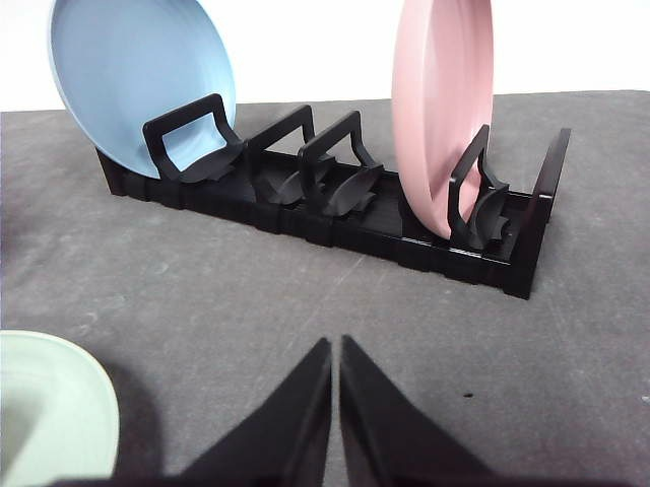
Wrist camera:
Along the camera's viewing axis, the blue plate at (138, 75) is 44.8cm out.
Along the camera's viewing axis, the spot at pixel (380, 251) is 35.5cm out.
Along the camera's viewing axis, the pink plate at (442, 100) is 36.8cm out.
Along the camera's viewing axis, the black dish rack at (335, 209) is 37.9cm out.
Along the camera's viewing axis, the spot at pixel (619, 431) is 22.8cm out.
